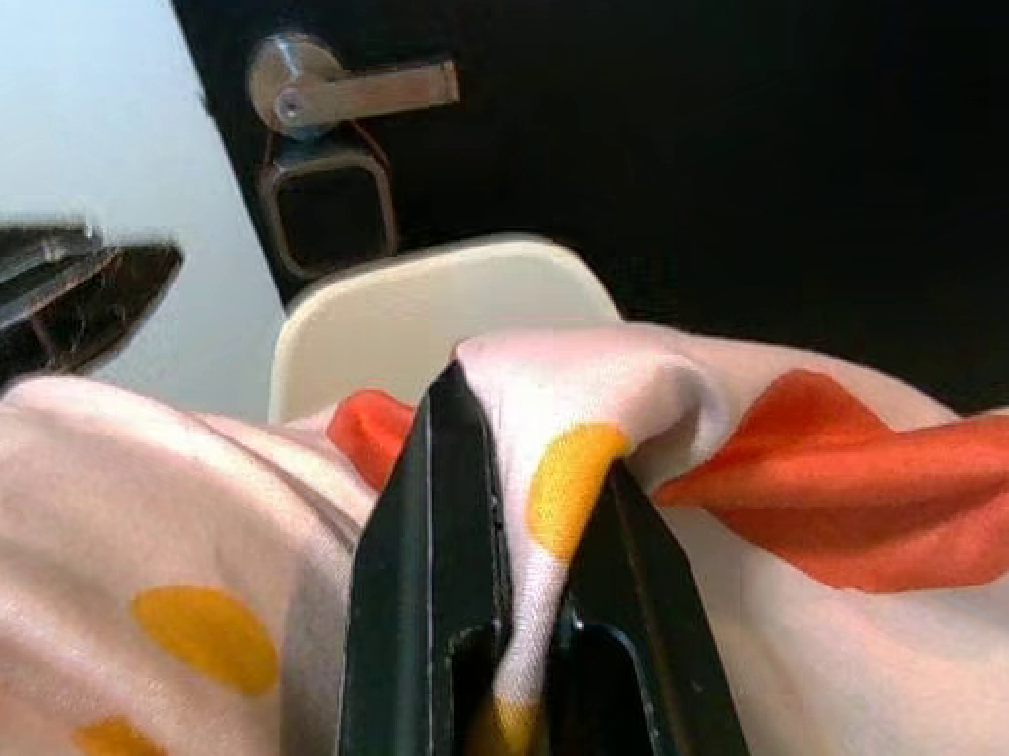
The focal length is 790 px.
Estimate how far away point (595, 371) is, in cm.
8.5
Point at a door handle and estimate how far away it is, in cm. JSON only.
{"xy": [300, 88], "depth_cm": 50.1}
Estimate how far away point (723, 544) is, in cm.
11.0
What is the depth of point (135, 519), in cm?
8.9
